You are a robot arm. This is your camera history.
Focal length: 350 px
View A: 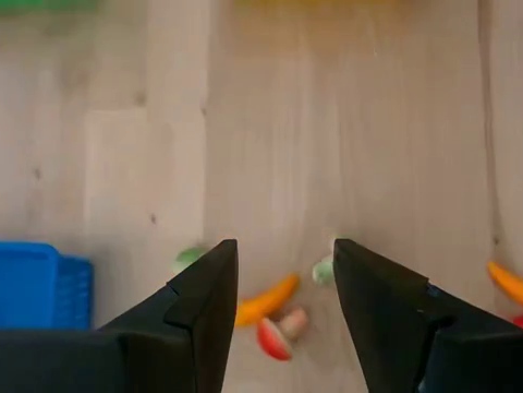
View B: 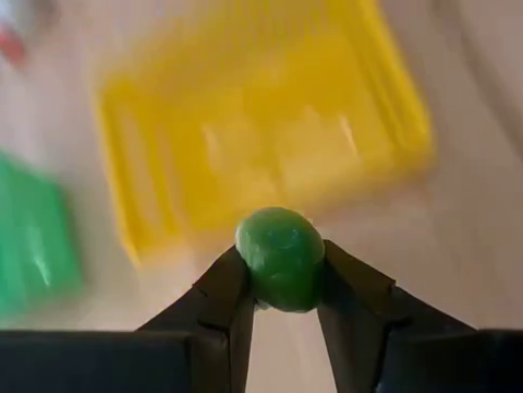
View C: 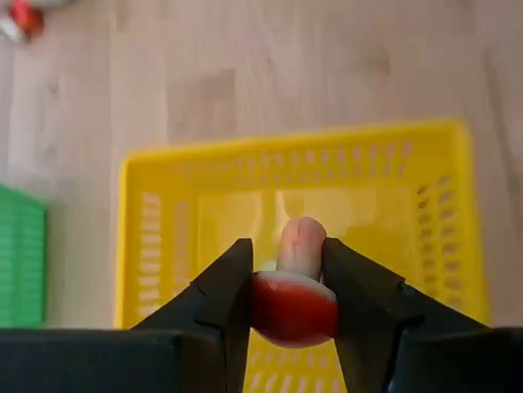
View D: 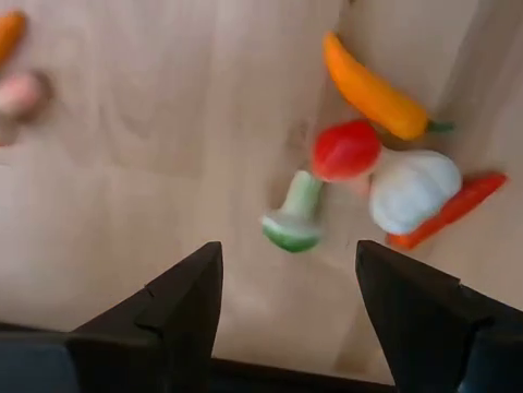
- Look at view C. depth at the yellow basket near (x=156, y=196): 185 millimeters
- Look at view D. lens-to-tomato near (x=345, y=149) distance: 134 millimeters
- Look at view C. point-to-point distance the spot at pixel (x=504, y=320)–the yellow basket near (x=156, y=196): 182 millimeters
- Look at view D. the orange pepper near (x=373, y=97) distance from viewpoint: 134 millimeters
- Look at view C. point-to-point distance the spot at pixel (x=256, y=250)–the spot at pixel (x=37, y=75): 227 millimeters
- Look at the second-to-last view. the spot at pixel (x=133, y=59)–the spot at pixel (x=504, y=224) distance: 251 millimeters
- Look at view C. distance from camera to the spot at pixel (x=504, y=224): 174 millimeters
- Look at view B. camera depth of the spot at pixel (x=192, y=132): 244 millimeters
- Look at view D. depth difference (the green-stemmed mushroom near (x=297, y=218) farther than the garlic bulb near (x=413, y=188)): 21 millimeters
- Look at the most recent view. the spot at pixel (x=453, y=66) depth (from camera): 137 millimeters
